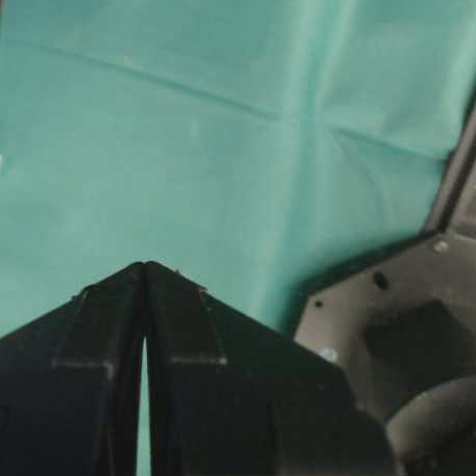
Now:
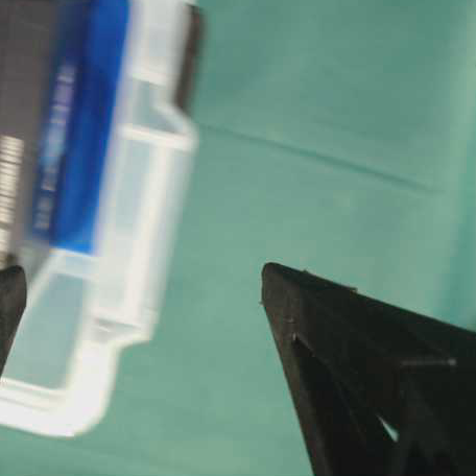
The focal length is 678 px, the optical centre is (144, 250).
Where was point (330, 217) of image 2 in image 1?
[178, 143]
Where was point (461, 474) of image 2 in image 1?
on the gripper
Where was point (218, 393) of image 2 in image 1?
hidden
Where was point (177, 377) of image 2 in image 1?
[41, 303]
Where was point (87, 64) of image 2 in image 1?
out of view
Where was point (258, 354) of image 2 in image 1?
hidden
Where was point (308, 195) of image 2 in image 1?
[157, 121]
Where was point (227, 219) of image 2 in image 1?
[80, 144]
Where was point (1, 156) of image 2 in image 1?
out of view
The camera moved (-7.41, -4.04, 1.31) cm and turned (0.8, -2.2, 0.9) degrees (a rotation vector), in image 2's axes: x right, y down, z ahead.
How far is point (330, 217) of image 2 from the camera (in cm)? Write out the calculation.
Same point in image 1: (178, 143)
Lens distortion: small
With the camera's turn undone = (178, 143) rotated by (-0.8, 2.2, -0.9) degrees = (202, 152)
Parallax in x = 202 − 330 = -128 px
Pixels from centre = 202 − 144 = 58 px
Depth = (focal length × move right − pixels from centre × move ahead) ÷ parallax = (678 × (-7.41) − 58 × 1.31) ÷ (-128) = (-5023.98 − 75.98) ÷ (-128) = -5099.96 ÷ (-128) = 39.8 cm
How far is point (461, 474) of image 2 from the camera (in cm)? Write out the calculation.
Same point in image 1: it moves with the camera, so can't triangulate
Estimated depth ≈ 7.8 cm
